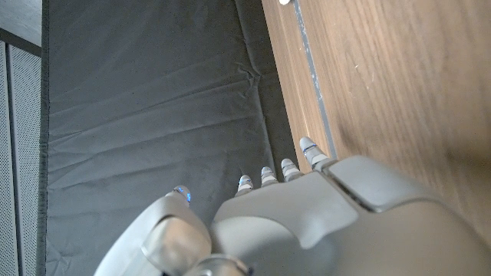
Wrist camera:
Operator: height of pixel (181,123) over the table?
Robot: 32.6 cm
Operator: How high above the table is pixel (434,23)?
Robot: 0.0 cm
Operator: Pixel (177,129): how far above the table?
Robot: 34.1 cm
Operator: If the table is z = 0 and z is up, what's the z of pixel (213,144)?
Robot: 23.5 cm
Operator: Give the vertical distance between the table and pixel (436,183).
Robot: 0.0 cm
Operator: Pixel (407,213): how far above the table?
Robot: 6.2 cm
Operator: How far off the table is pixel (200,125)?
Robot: 26.6 cm
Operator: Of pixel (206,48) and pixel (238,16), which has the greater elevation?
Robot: pixel (206,48)
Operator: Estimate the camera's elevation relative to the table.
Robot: 9.9 cm
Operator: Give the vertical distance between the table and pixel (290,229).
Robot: 9.6 cm
